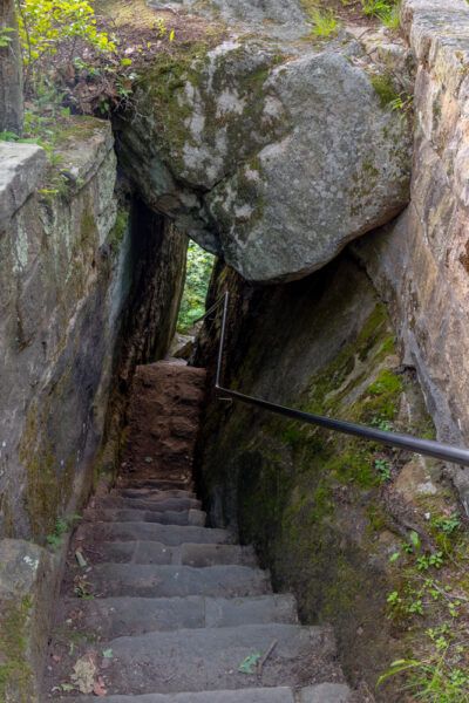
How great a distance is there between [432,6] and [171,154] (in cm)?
163

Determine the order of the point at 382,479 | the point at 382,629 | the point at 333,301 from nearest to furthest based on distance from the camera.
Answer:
the point at 382,629 < the point at 382,479 < the point at 333,301

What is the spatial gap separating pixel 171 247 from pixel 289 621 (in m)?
5.67

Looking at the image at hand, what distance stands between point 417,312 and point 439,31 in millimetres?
1358

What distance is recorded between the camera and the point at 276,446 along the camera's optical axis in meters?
3.90

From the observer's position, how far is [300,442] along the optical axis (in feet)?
11.7

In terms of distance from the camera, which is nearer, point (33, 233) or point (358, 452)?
point (33, 233)

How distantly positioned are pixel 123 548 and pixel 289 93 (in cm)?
275

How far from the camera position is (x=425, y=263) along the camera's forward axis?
288cm

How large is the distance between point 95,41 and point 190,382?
480 centimetres

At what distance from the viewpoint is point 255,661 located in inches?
95.3

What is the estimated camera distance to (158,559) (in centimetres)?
348

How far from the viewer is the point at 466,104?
241 centimetres

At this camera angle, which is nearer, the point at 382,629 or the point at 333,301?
the point at 382,629

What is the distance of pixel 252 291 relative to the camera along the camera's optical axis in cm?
650

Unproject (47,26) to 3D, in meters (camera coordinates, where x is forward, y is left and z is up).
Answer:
(3.27, 1.00, 1.74)

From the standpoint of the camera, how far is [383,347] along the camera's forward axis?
3373 mm

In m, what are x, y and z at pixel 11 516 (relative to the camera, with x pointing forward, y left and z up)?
(2.44, 0.89, -0.66)

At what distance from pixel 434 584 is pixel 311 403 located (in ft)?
5.74

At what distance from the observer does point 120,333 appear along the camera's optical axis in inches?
211

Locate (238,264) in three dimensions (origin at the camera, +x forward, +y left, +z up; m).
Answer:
(3.87, -0.03, 0.55)

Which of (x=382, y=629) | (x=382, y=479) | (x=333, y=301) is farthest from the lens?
(x=333, y=301)

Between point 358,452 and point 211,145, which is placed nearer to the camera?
point 358,452
